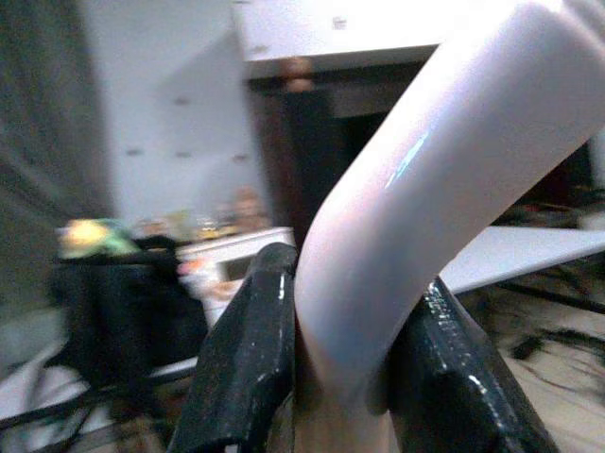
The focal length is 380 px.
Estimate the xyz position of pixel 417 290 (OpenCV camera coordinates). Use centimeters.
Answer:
(1.9, 1.1, 6.1)

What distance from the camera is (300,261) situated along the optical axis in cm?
6.9

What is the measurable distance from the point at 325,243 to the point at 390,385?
0.098 feet

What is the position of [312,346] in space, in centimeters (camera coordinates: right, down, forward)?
(0.2, 2.1, 6.5)

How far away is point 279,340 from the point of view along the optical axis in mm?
57

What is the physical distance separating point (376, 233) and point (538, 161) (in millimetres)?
29

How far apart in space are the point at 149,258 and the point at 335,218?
758 millimetres

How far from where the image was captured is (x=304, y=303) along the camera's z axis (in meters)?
0.065

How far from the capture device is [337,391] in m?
0.067

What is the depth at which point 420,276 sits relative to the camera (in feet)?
0.198

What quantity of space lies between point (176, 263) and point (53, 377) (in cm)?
31.8

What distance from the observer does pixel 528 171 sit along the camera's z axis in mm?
61

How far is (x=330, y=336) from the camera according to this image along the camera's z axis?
0.063 metres

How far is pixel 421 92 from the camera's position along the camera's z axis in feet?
0.198

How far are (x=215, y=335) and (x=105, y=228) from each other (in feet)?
2.661

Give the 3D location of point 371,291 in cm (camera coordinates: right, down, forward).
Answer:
(1.1, 1.1, 6.0)

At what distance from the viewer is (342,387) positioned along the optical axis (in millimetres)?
66
